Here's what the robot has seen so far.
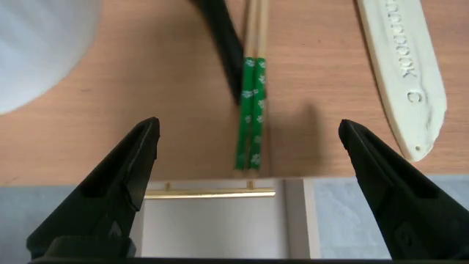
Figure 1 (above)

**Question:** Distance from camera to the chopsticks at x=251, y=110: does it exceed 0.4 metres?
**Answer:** no

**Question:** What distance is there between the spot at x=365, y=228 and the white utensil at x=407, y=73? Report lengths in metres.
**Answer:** A straight line from the spot at x=365, y=228 to the white utensil at x=407, y=73 would be 0.914 metres long.

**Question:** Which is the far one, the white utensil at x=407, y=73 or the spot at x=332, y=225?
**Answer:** Looking at the white utensil at x=407, y=73 and the spot at x=332, y=225, the one further back is the spot at x=332, y=225.

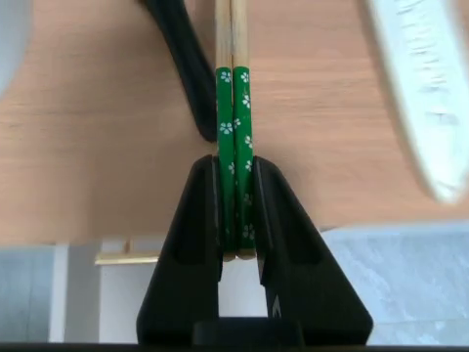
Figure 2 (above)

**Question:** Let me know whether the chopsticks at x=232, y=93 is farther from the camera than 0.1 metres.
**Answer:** yes

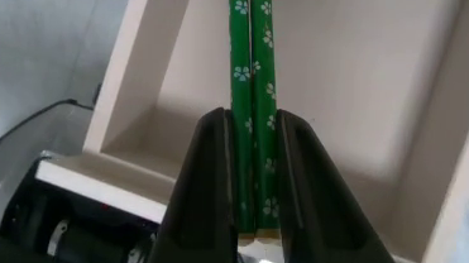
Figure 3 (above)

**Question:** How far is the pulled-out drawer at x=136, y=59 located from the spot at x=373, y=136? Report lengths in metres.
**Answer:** From the pulled-out drawer at x=136, y=59 to the spot at x=373, y=136 it is 0.315 metres.

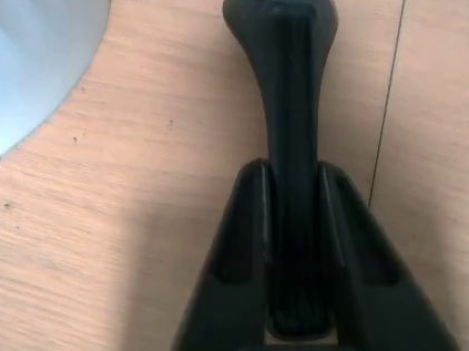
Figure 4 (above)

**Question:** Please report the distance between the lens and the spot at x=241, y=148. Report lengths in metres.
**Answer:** From the viewpoint of this photo, the spot at x=241, y=148 is 0.161 metres away.

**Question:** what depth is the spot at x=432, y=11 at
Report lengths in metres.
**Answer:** In camera coordinates, the spot at x=432, y=11 has a depth of 0.165 metres.

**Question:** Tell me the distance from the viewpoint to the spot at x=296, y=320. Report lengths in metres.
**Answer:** The camera is separated from the spot at x=296, y=320 by 0.106 metres.

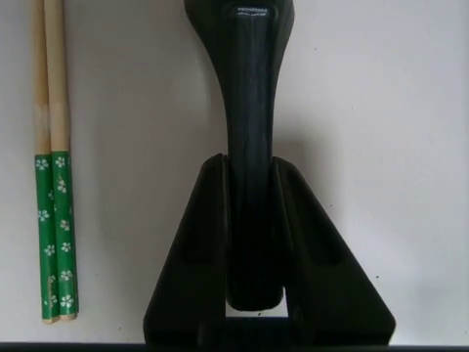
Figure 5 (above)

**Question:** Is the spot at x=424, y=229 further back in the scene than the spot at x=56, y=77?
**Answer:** yes

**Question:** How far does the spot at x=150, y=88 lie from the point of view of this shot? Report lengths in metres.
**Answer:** The spot at x=150, y=88 lies at roughly 0.152 metres from the camera.

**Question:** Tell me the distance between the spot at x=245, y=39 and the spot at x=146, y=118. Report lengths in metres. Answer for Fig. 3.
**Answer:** A string stretched from the spot at x=245, y=39 to the spot at x=146, y=118 would measure 0.406 metres.

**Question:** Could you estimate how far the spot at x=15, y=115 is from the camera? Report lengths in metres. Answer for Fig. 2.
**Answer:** The range from the camera to the spot at x=15, y=115 is 0.190 metres.

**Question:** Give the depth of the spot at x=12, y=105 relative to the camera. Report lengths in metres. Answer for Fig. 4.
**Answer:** From the lens, the spot at x=12, y=105 is about 0.141 metres away.

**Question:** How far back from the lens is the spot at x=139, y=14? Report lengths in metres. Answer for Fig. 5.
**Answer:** The image puts the spot at x=139, y=14 at a depth of 0.146 metres.

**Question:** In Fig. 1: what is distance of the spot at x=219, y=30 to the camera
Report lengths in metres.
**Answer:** The depth of the spot at x=219, y=30 is 0.190 metres.

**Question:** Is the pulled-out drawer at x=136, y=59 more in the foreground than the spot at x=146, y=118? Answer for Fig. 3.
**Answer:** yes

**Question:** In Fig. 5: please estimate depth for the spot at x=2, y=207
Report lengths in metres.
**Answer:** From the lens, the spot at x=2, y=207 is about 0.147 metres away.

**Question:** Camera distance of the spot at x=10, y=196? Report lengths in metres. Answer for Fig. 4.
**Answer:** Along the camera's viewing axis, the spot at x=10, y=196 is 0.159 metres out.

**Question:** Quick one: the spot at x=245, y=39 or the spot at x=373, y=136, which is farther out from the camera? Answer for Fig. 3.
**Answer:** Between the spot at x=373, y=136 and the spot at x=245, y=39, the object deeper in the scene is the spot at x=373, y=136.

